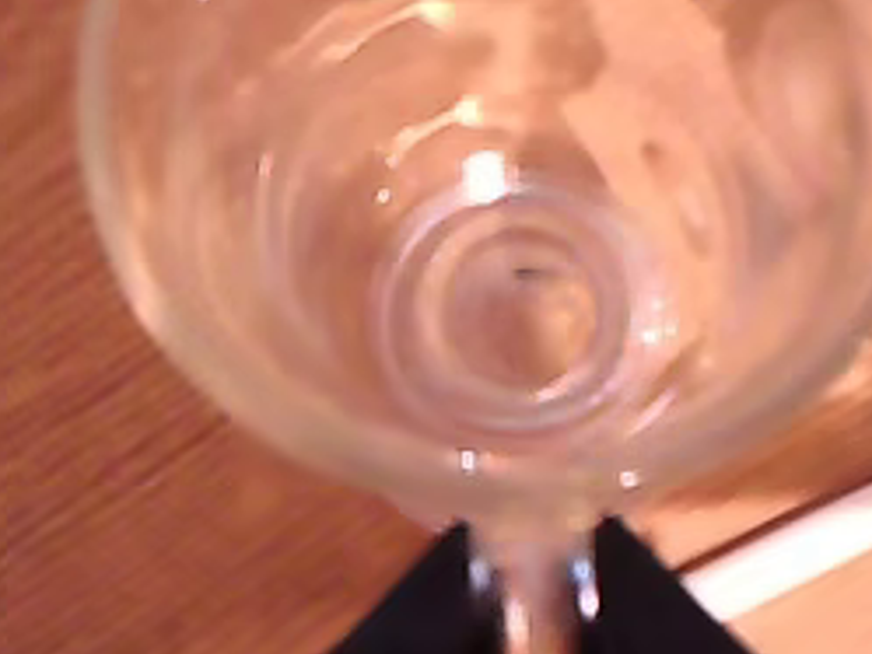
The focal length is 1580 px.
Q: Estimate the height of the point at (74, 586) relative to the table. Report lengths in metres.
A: around 0.000 m
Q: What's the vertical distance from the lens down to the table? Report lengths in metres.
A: around 0.226 m
